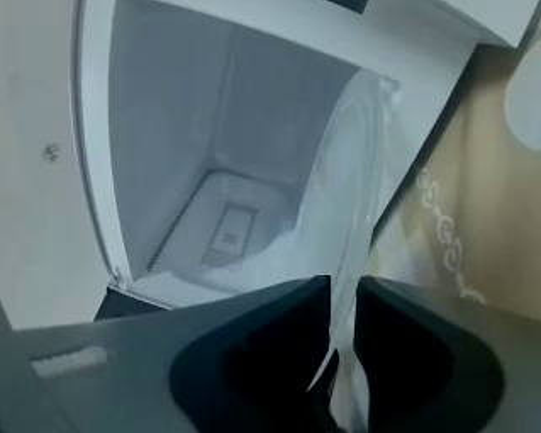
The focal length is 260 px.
From the viewpoint of this photo, pixel <394, 0> is 8.3 cm away.
Between pixel <155, 291> and pixel <187, 168>, the one that comes first in depth is pixel <155, 291>.
The camera depth at pixel <513, 63> is 7.7 cm.
Seen from the camera, pixel <155, 264> lies at a depth of 31.3 cm.
The estimated depth of pixel <180, 123> from the camera is 29.7 cm.
